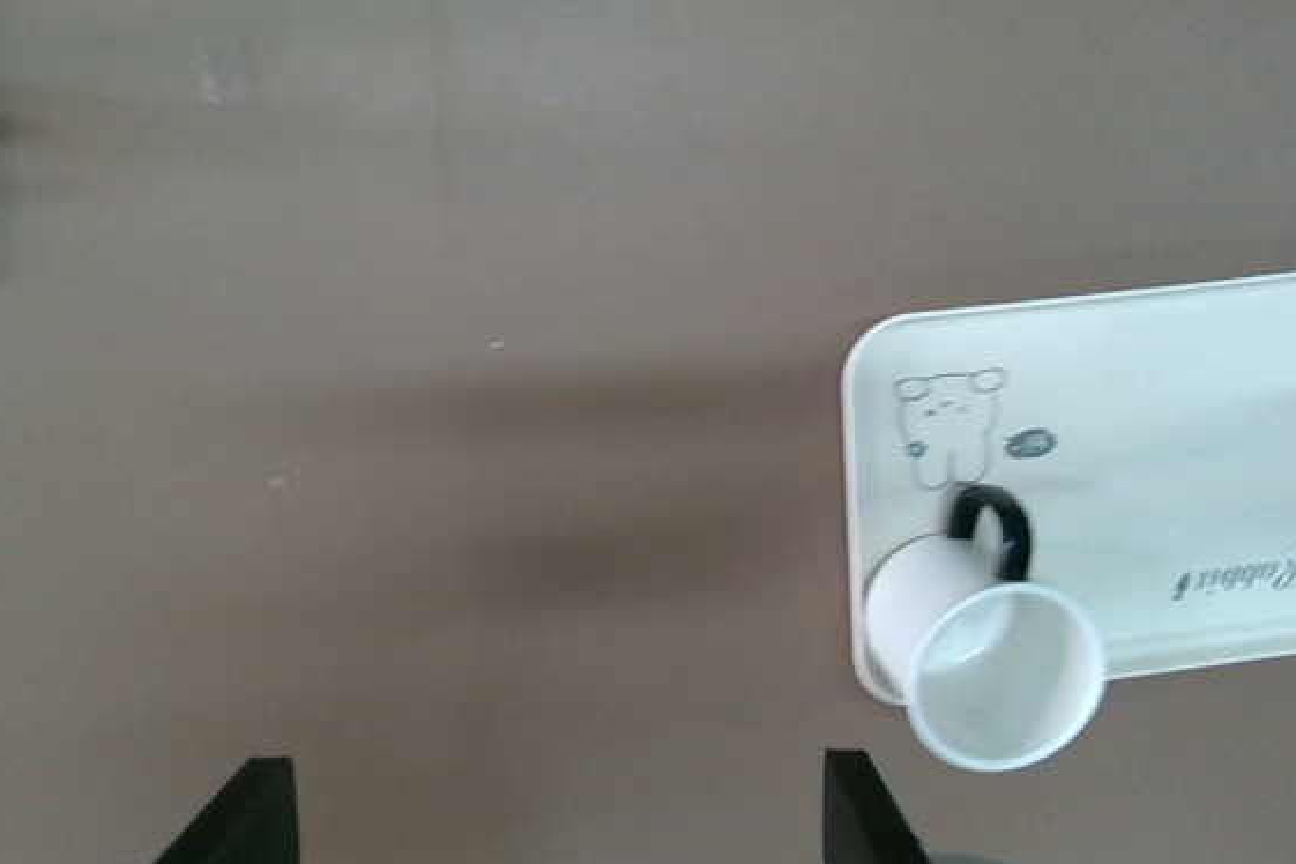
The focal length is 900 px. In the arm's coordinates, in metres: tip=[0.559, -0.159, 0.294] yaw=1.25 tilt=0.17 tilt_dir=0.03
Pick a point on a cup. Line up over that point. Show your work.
Cup: pixel (992, 657)
Going straight down, the gripper lands at: (564, 412)
Offset right in the picture ≈ 0.225 m
Offset up in the picture ≈ -0.138 m
Picture right, in the arm's axes = (cos(yaw), sin(yaw)) = (cos(1.25), sin(1.25)) = (0.315, 0.949)
Picture up, in the arm's axes = (-sin(yaw), cos(yaw)) = (-0.949, 0.315)
Move = offset right × picture right + offset up × picture up = 0.225 × (0.315, 0.949) + (-0.138) × (-0.949, 0.315) = (0.202, 0.170) m
Target = tip + move = (0.559, -0.159) + (0.202, 0.170) = (0.761, 0.011) m
Distance to move = √(0.202² + 0.170²) = 0.264 m
Already lined up (within 0.02 m)? 0.264 ≥ 0.02, so no
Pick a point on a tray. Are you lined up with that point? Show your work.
Tray: pixel (1165, 426)
Going straight down, the gripper lands at: (564, 412)
Offset right in the picture ≈ 0.322 m
Offset up in the picture ≈ -0.018 m
Picture right, in the arm's axes = (cos(yaw), sin(yaw)) = (cos(1.25), sin(1.25)) = (0.315, 0.949)
Picture up, in the arm's axes = (-sin(yaw), cos(yaw)) = (-0.949, 0.315)
Move = offset right × picture right + offset up × picture up = 0.322 × (0.315, 0.949) + (-0.018) × (-0.949, 0.315) = (0.119, 0.300) m
Target = tip + move = (0.559, -0.159) + (0.119, 0.300) = (0.678, 0.141) m
Distance to move = √(0.119² + 0.300²) = 0.323 m
Lined up (within 0.02 m)? 0.323 ≥ 0.02, so no
